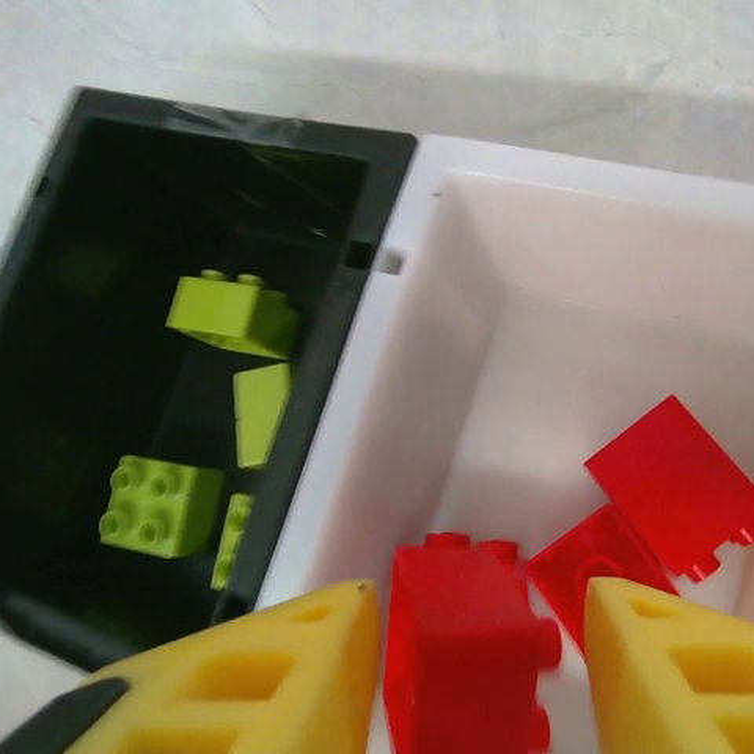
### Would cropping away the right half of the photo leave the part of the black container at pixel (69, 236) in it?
Yes.

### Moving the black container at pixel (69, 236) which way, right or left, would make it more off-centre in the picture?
Left.

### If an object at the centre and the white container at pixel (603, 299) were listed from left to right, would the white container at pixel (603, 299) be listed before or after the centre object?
After.

